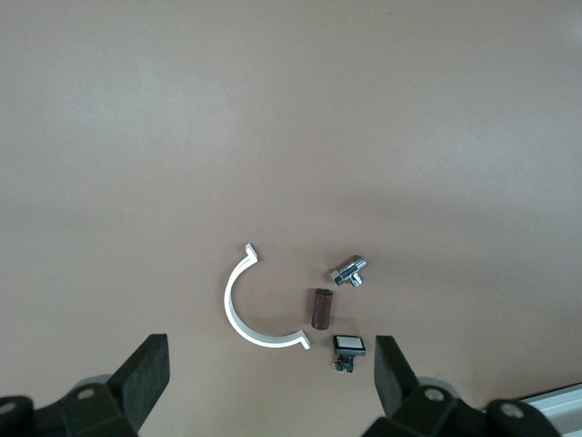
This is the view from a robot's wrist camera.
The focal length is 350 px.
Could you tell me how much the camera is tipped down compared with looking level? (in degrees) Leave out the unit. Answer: 79
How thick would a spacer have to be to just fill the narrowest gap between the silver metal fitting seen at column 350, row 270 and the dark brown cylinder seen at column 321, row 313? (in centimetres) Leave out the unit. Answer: 1.8
